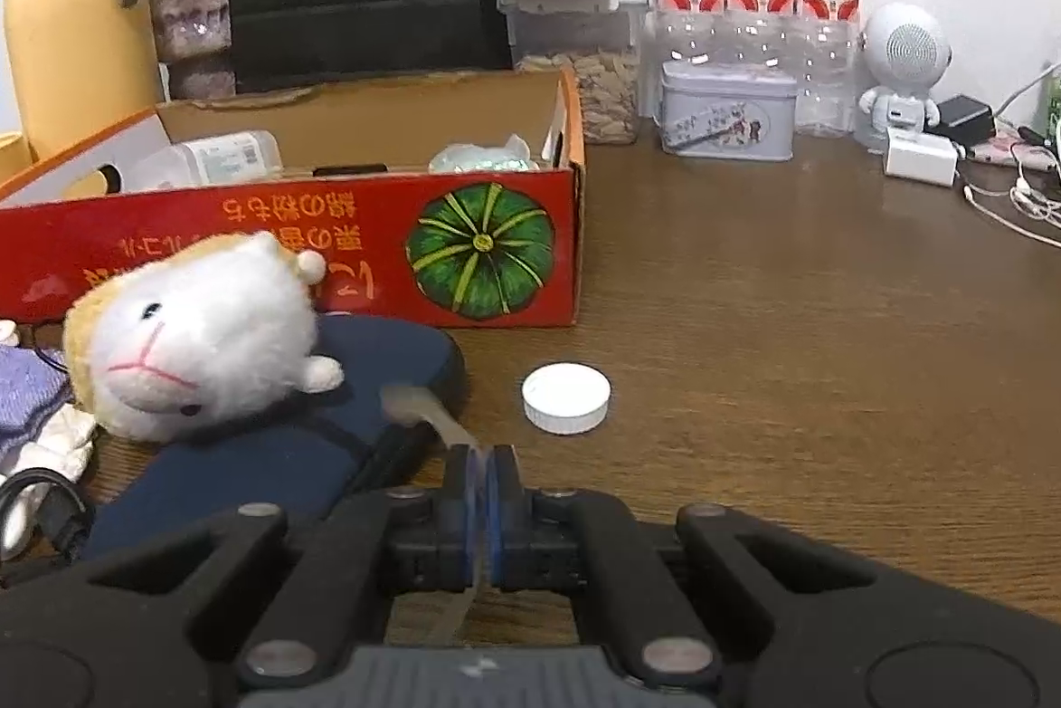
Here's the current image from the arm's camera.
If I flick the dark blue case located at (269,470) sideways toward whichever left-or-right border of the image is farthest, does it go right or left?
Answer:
right
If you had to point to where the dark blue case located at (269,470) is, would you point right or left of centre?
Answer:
left
